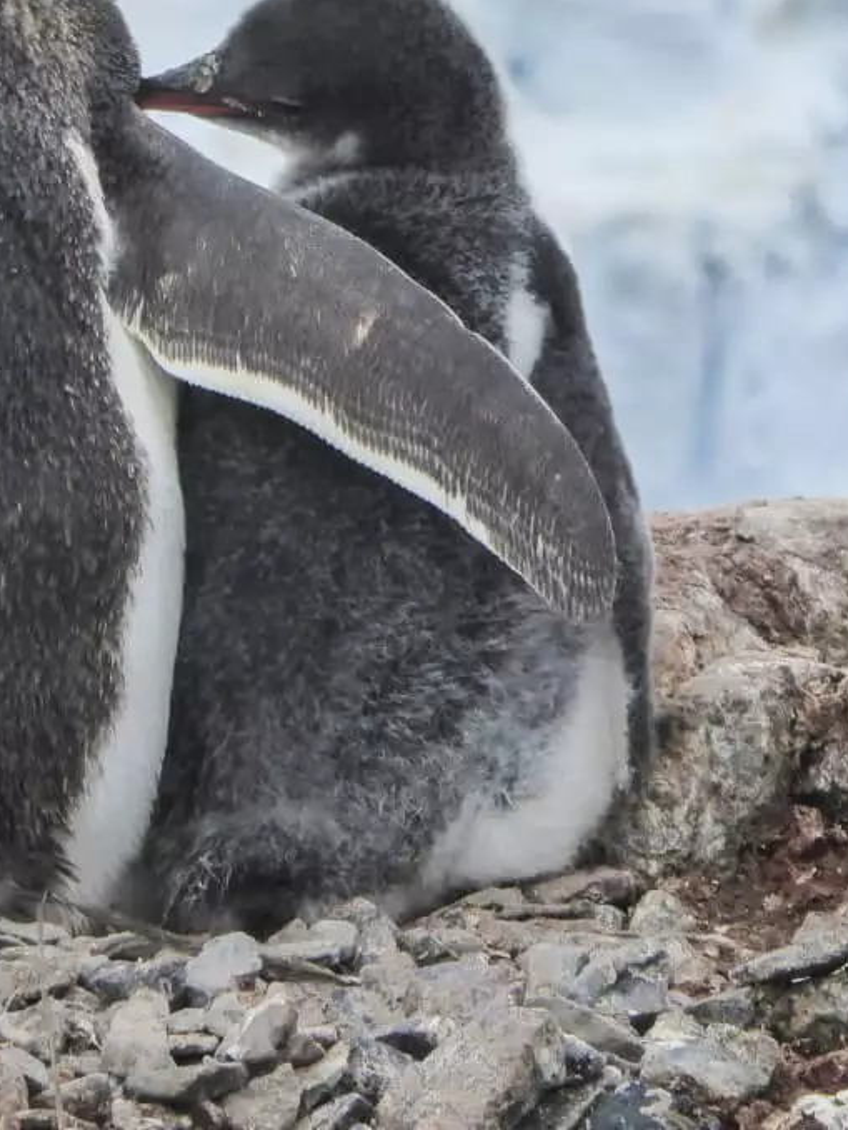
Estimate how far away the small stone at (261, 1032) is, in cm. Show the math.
Edges: (281, 995), (242, 1065)
Real size ~ 3.1 cm
Size in the image = sqrt((281 - 242)**2 + (1065 - 995)**2) = 80 px
Focal length ~ 14950 px
Distance = focal length * real size / size in the image = 14950 * 3.1 / 80 = 579.3 cm
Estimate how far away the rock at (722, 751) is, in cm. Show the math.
Edges: (786, 654), (646, 874)
Real size ~ 10.7 cm
Size in the image = sqrt((786 - 646)**2 + (874 - 654)**2) = 261 px
Distance = focal length * real size / size in the image = 14950 * 10.7 / 261 = 612.9 cm
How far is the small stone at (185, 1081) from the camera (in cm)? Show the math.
Edges: (123, 1088), (248, 1076)
Real size ~ 4.8 cm
Size in the image = sqrt((248 - 123)**2 + (1088 - 1076)**2) = 126 px
Distance = focal length * real size / size in the image = 14950 * 4.8 / 126 = 569.5 cm
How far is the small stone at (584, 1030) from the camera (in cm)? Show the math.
Edges: (524, 1000), (642, 1049)
Real size ~ 5.0 cm
Size in the image = sqrt((642 - 524)**2 + (1049 - 1000)**2) = 128 px
Distance = focal length * real size / size in the image = 14950 * 5.0 / 128 = 584.0 cm
